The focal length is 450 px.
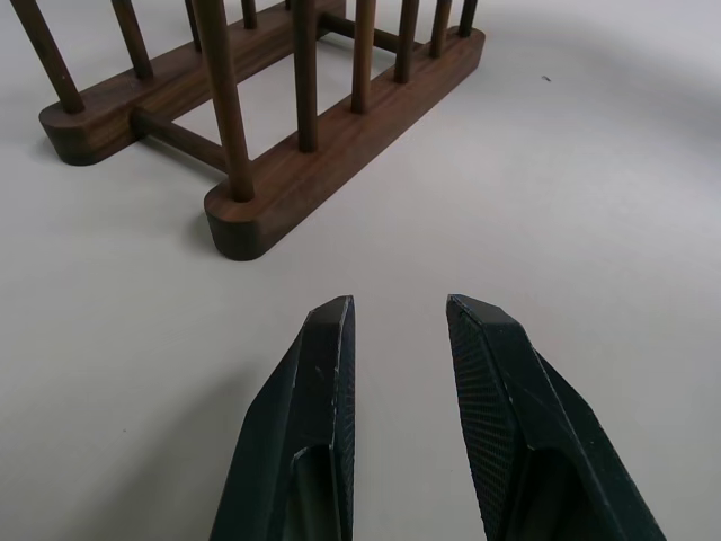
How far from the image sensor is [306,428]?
0.06m

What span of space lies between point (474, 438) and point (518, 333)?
0.02 m

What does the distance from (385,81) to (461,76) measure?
0.06 m

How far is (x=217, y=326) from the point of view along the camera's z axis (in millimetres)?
142

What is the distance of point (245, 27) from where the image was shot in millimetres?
252

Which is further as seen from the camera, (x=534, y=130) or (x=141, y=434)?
(x=534, y=130)

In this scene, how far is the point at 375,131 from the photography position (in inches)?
8.00

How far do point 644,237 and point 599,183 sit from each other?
35 mm

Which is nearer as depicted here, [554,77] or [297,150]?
[297,150]

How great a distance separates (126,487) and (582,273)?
16.0cm

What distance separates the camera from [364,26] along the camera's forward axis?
172mm

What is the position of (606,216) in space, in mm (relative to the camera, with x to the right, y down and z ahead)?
(104, -23, 186)

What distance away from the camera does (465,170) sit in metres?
0.20

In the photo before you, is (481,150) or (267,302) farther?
(481,150)

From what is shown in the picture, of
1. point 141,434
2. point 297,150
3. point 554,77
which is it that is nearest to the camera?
point 141,434

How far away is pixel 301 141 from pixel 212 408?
10.6 centimetres

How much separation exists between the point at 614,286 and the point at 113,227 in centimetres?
18.8

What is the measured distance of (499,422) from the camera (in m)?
0.07

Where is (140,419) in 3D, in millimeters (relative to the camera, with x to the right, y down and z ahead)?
(-59, 40, 119)

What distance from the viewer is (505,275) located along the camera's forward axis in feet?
0.53

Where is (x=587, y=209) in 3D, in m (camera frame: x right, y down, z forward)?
(0.097, -0.027, 0.188)

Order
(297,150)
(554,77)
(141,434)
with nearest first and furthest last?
(141,434)
(297,150)
(554,77)

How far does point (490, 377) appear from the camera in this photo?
0.231 ft
